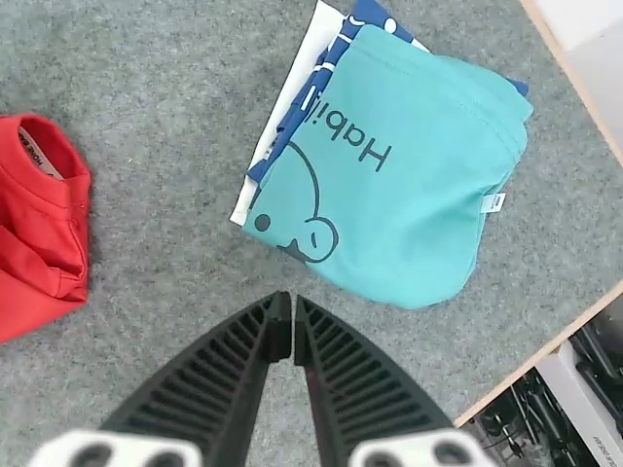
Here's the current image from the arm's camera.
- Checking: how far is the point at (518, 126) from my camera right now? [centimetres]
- Relative to the camera, the point at (518, 126) sits at a depth of 28.7 cm.
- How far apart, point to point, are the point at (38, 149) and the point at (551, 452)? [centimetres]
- The distance separating the point at (38, 149) and the point at (551, 452) is roughly 123.2 cm.
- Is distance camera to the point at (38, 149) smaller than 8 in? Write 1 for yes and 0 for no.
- 0
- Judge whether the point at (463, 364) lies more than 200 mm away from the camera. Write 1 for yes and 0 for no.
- 1
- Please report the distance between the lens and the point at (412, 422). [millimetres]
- From the viewpoint of this photo, the point at (412, 422) is 84 mm away.
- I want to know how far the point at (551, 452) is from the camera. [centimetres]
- The camera sees the point at (551, 452) at a depth of 106.8 cm.
